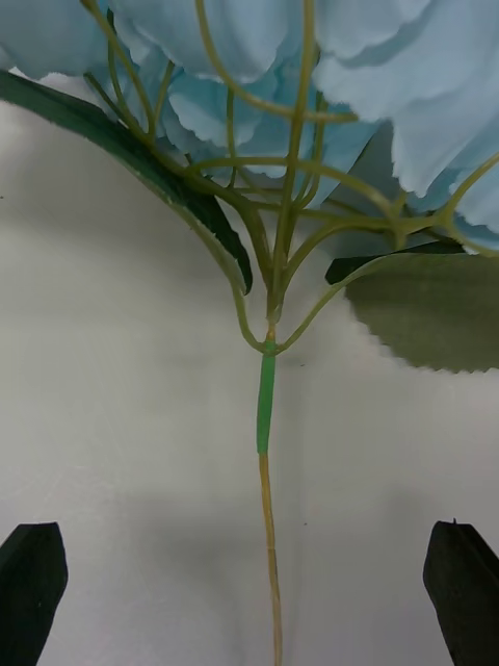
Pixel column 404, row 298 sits 6 in from the camera.
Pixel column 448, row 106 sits 3 in from the camera.
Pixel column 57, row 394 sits 6 in from the camera.
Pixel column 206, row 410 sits 6 in from the camera.
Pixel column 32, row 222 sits 5 in from the camera.
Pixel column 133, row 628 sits 6 in from the camera.
